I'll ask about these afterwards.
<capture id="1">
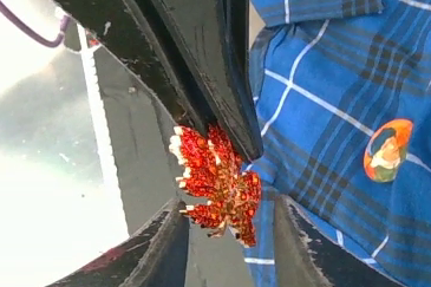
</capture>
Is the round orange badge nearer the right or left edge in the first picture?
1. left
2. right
2
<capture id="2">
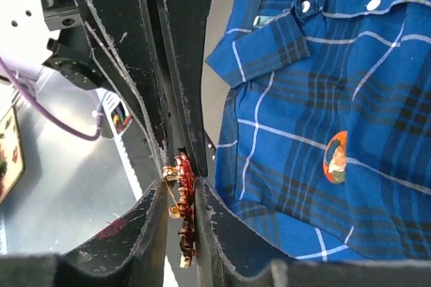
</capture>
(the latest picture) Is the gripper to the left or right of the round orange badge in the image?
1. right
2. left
2
